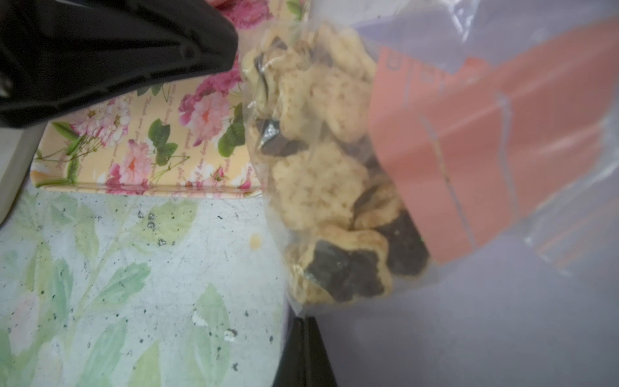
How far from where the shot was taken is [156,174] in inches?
5.99

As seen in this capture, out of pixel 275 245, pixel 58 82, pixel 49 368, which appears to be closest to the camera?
pixel 58 82

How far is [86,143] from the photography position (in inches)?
7.17

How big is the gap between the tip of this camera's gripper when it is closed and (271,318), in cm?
2.3

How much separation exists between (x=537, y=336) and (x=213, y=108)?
0.199 metres

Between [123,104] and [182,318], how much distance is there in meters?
0.169

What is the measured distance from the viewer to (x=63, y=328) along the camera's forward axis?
14.4 cm

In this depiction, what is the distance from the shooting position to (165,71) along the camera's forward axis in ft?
0.279

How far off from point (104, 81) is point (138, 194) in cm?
8.5

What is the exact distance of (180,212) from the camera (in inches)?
5.59

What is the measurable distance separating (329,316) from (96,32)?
13.3 centimetres

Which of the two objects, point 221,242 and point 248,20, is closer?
point 221,242

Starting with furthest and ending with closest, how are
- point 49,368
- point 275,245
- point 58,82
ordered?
point 49,368
point 275,245
point 58,82

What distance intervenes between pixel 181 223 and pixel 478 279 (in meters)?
0.160

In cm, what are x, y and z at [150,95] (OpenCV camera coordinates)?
(-12.3, -7.9, 17.3)

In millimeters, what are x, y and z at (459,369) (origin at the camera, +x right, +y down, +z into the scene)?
(61, 61, 85)

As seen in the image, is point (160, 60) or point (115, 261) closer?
point (160, 60)

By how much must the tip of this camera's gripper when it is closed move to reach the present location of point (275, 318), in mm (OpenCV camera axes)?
(-15, 4, 15)

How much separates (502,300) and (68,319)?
0.812 ft

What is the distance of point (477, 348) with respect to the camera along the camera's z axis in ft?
0.278

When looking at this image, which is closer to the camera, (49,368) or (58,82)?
(58,82)

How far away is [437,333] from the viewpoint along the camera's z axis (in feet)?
0.294

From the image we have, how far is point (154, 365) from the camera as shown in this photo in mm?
121

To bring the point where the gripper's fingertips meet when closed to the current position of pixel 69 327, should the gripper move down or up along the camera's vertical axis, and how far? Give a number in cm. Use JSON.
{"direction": "down", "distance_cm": 2.7}

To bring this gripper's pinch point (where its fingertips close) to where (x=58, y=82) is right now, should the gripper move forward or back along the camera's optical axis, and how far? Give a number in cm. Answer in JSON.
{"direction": "back", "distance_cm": 1.9}

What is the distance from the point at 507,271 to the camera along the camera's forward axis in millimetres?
87

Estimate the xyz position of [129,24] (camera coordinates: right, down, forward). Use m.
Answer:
(-0.054, -0.052, 0.067)
